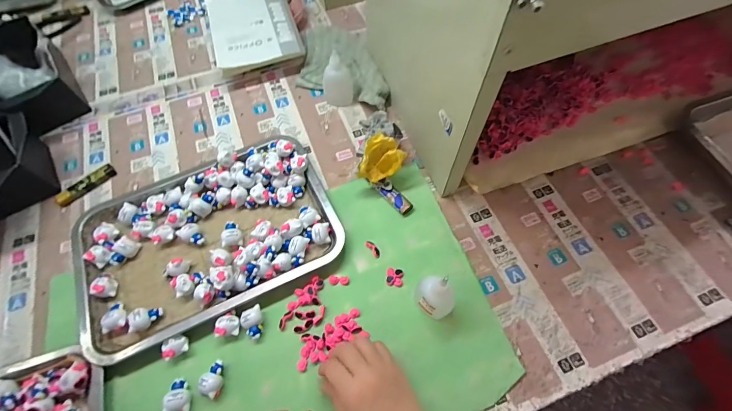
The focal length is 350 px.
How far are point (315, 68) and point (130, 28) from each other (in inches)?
15.78

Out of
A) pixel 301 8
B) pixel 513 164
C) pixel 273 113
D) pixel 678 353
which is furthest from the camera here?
pixel 678 353

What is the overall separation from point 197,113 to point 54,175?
0.231m

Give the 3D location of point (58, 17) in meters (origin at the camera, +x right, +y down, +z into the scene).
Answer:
(-0.625, -0.383, 0.705)

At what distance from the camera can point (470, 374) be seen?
364mm

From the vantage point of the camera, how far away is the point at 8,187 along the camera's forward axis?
446 millimetres

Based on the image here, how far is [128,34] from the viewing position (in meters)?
0.663

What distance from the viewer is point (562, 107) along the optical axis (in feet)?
1.690

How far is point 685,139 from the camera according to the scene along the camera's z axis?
0.502 m

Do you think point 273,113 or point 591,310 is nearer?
point 591,310

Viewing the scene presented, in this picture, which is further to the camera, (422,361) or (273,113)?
(273,113)

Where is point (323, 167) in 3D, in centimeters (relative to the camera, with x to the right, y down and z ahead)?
(-6.2, -5.5, 50.5)

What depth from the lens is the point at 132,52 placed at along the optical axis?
2.074 ft

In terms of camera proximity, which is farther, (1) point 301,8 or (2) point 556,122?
(1) point 301,8

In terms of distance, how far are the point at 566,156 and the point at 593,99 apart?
0.380ft

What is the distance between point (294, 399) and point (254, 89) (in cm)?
47.3

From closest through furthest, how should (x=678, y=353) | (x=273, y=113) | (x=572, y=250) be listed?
(x=572, y=250) → (x=273, y=113) → (x=678, y=353)

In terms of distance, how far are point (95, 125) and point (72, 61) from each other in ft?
0.608

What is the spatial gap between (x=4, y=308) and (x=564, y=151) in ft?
2.490

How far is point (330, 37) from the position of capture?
61.0 centimetres

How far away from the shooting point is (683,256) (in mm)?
430

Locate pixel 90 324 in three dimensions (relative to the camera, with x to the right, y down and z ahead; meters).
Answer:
(-0.315, 0.137, 0.397)

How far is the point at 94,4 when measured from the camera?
700 millimetres
